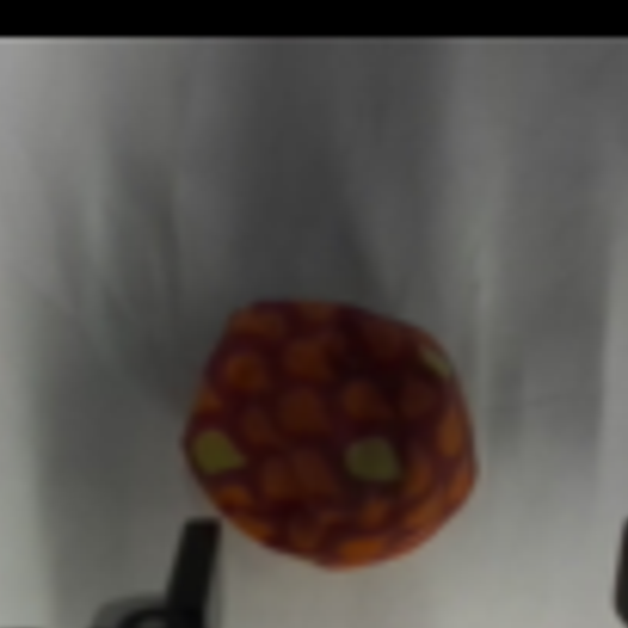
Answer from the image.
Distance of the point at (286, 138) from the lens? 20.1 cm
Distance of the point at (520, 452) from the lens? 21.5 cm
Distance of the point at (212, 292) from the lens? 20.0 cm
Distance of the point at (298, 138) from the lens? 20.1 cm
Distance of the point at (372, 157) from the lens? 20.4 cm
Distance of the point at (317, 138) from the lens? 20.2 cm
